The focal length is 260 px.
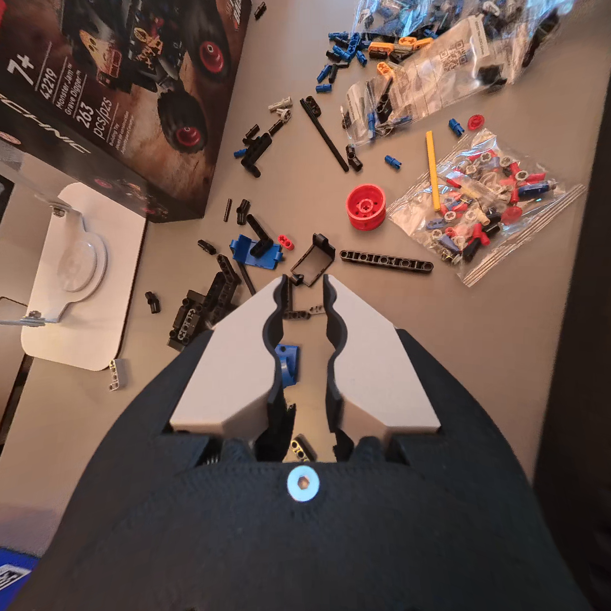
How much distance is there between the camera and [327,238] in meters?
0.225

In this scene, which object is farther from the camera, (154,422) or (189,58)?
(189,58)

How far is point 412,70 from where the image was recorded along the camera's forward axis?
220 millimetres

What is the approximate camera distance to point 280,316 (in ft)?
0.348

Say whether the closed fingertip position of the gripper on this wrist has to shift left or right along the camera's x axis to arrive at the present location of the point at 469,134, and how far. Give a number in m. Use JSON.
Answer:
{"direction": "right", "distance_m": 0.129}

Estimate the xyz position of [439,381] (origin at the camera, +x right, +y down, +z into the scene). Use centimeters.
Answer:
(3.9, 2.2, 7.4)

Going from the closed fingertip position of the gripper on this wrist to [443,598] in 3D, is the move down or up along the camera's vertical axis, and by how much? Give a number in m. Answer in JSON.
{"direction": "down", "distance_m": 0.058}

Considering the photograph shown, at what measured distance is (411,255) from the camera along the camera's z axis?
20.1cm

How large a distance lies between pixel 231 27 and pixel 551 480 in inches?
18.28

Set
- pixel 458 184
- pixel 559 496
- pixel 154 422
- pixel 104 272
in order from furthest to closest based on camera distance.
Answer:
pixel 104 272
pixel 458 184
pixel 559 496
pixel 154 422

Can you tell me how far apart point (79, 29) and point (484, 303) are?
1.020 ft

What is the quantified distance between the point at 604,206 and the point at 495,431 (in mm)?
195

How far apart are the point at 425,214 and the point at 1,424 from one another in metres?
0.532

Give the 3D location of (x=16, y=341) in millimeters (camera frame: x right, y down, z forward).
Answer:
(-374, 47, 331)

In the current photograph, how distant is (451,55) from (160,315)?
0.352 m

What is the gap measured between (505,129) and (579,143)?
4.8cm

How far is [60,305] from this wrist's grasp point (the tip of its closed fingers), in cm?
32.9

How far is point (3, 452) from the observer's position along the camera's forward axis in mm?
306

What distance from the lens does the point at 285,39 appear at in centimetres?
27.3

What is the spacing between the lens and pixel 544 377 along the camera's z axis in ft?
0.540

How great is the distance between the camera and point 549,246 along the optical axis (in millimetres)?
174

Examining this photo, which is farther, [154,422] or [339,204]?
[339,204]

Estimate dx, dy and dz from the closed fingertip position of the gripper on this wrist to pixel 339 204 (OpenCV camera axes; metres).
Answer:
(0.030, -0.074, 0.075)

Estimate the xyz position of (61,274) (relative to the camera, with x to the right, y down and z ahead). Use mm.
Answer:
(-291, -37, 306)

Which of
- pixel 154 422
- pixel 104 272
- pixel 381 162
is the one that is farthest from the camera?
pixel 104 272

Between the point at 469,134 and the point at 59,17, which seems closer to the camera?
the point at 59,17

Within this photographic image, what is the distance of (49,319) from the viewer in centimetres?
29.8
